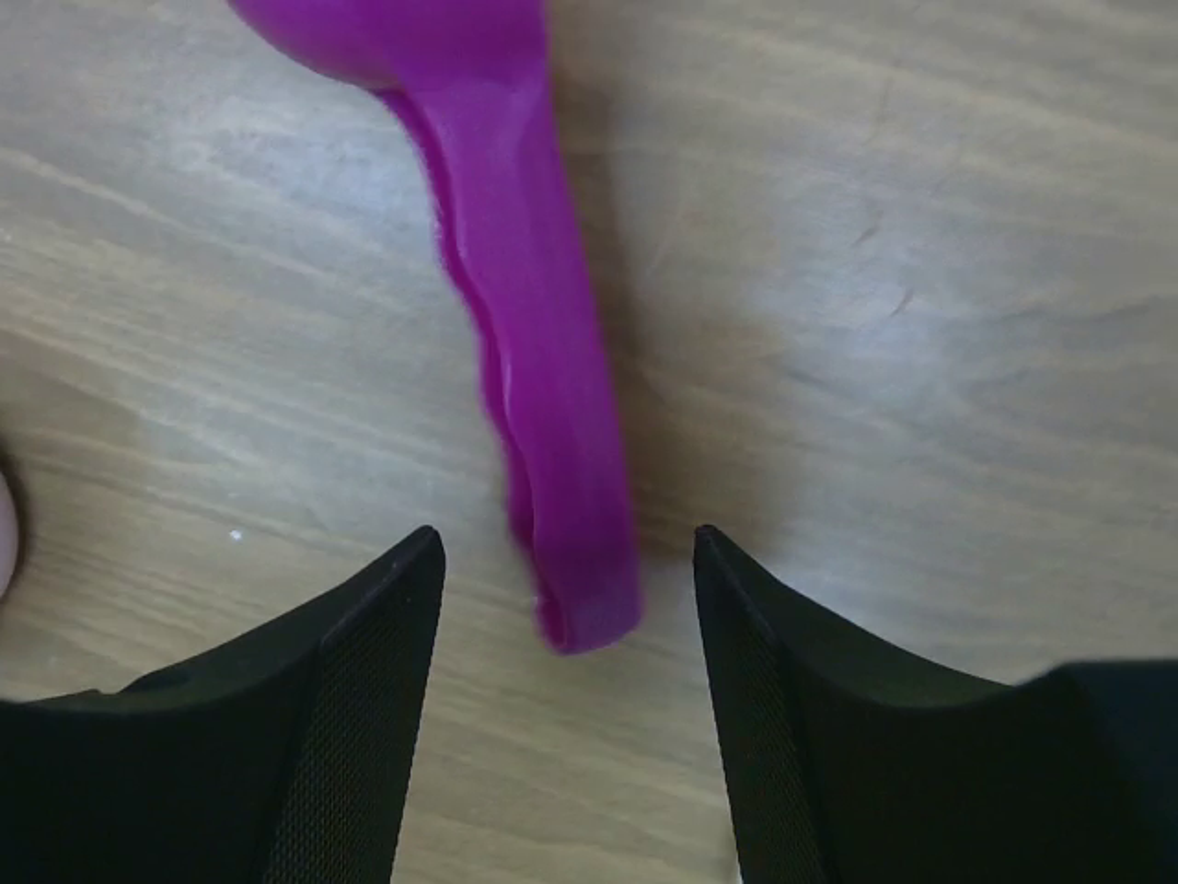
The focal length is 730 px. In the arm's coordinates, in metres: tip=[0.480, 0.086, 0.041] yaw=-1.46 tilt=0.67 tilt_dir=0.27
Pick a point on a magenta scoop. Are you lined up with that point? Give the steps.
Magenta scoop: pixel (455, 65)
Spot straight below the gripper: (564, 541)
Gap right in the image ≈ -0.011 m
Gap up in the image ≈ 0.085 m
Image right, in the arm's axes = (cos(yaw), sin(yaw)) = (cos(-1.46), sin(-1.46)) = (0.111, -0.994)
Image up, in the arm's axes = (-sin(yaw), cos(yaw)) = (0.994, 0.111)
Move = gap right · image right + gap up · image up = -0.011 · (0.111, -0.994) + 0.085 · (0.994, 0.111) = (0.083, 0.020) m
New position = tip + move = (0.480, 0.086) + (0.083, 0.020) = (0.563, 0.106) m
Length of the move = √(0.083² + 0.020²) = 0.085 m
Lined up (within 0.02 m)? 0.085 ≥ 0.02, so no
